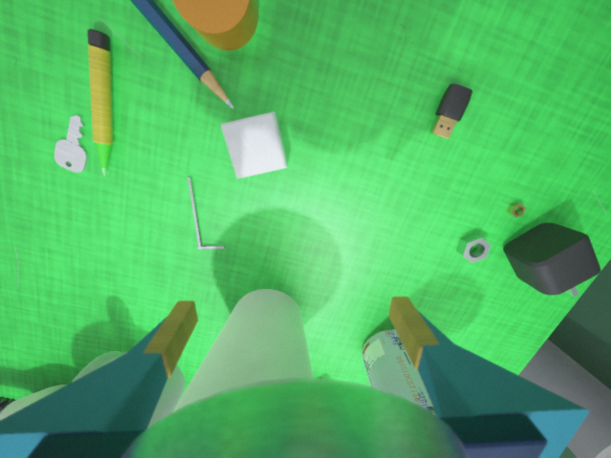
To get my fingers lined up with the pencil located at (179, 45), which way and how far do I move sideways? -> Left: 6.5 cm.
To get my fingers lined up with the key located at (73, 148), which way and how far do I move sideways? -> Left: 15.0 cm.
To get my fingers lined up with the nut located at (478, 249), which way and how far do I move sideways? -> Right: 14.9 cm.
